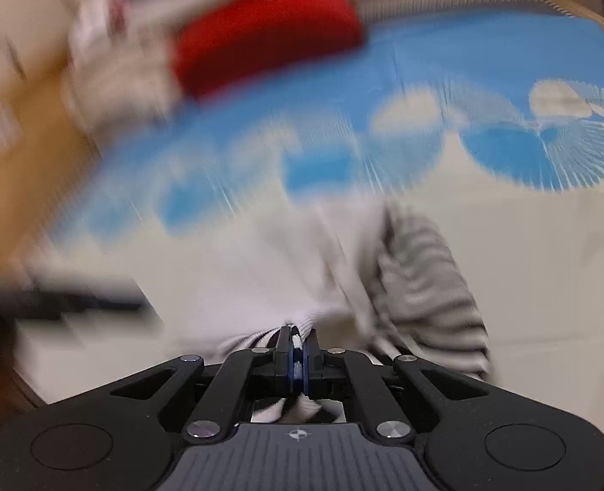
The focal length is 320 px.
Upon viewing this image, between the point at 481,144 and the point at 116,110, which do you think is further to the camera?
the point at 116,110

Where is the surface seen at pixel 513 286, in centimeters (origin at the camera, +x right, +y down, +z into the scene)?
(19.9, 3.7, 25.4)

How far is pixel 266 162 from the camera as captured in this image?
0.545 metres

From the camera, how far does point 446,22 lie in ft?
2.423

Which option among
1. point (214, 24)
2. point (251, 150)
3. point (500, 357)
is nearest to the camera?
point (500, 357)

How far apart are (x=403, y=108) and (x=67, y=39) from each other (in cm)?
152.0

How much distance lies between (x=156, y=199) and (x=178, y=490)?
677 millimetres

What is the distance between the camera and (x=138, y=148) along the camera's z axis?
932 mm

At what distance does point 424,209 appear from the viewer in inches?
13.84

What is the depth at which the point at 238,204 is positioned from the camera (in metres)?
0.496

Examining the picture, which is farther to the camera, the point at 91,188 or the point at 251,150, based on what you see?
the point at 91,188

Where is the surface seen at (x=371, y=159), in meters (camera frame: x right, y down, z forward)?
(0.100, -0.124, 0.445)

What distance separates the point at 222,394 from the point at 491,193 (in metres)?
0.366

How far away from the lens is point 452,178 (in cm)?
36.5

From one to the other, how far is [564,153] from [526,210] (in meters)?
0.138

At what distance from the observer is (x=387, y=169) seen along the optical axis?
1.372ft

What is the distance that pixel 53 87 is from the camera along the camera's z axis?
3.247ft

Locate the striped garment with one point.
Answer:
(423, 289)

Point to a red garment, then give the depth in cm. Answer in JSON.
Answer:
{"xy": [268, 35], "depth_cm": 76.2}
